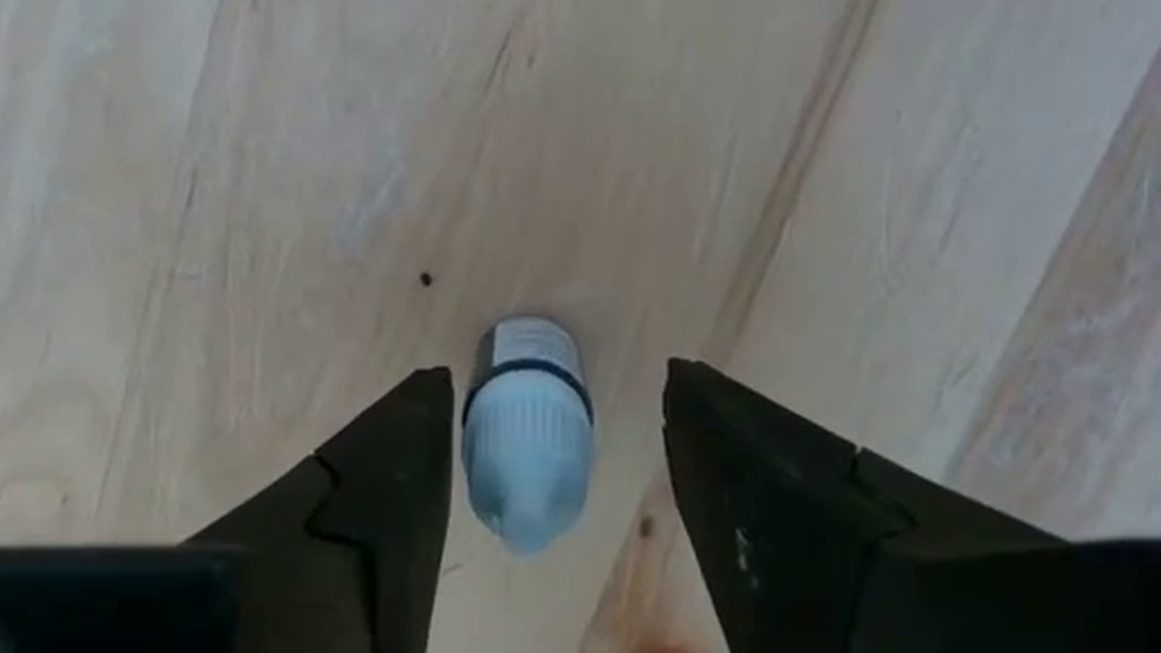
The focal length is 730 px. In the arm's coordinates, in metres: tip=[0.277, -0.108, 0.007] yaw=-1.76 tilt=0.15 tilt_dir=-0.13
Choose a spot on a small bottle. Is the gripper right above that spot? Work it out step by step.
Small bottle: at (527, 405)
Where the gripper would land: (552, 381)
Gap right in the image ≈ -0.004 m
Gap up in the image ≈ 0.001 m
Image right, in the arm's axes = (cos(yaw), sin(yaw)) = (cos(-1.76), sin(-1.76)) = (-0.188, -0.982)
Image up, in the arm's axes = (-sin(yaw), cos(yaw)) = (0.982, -0.188)
Move = gap right * image right + gap up * image up = -0.004 * (-0.188, -0.982) + 0.001 * (0.982, -0.188) = (0.002, 0.004) m
New position = tip + move = (0.277, -0.108) + (0.002, 0.004) = (0.279, -0.104) m
Length of the move = sqrt(0.002^2 + 0.004^2) = 0.004 m
Lined up (within 0.02 m)? 0.004 < 0.02, so yes
